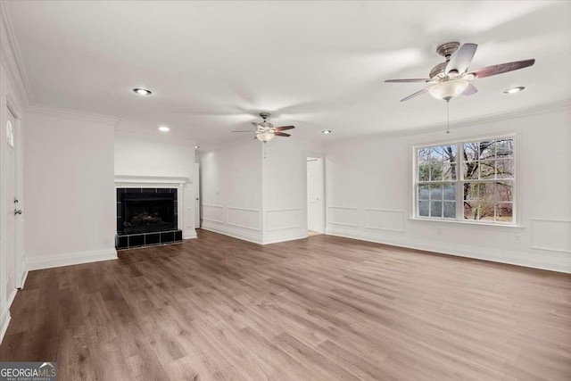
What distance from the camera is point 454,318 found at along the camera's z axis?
8.66ft

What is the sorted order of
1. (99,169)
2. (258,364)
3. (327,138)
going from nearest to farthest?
(258,364) → (99,169) → (327,138)

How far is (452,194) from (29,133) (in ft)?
24.9

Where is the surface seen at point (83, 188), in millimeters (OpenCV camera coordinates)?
(-3542, -31, 4609)

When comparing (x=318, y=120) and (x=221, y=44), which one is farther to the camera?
(x=318, y=120)

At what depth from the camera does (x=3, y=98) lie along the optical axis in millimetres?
2432

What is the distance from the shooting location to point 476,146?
5.04 metres

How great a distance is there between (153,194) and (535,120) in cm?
767

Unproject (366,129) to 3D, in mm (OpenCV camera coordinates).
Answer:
(1771, -1331, 5770)

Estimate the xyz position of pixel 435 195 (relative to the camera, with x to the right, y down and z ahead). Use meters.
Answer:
(3.18, 0.11, 5.56)

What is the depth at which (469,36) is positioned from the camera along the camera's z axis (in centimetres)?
222

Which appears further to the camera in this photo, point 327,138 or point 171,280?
point 327,138

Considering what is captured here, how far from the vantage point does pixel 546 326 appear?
2473mm

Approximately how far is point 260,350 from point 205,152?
711 cm

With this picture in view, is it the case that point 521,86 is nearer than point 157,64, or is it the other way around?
point 157,64

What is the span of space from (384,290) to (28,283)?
4.79 m

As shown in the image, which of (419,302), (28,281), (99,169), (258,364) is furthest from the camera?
(99,169)

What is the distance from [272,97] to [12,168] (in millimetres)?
3442

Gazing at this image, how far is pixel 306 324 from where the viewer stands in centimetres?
252

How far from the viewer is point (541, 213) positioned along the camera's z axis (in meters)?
4.29

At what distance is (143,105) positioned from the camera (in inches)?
160

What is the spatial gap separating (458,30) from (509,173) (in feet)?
12.3

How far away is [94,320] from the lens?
2586 millimetres
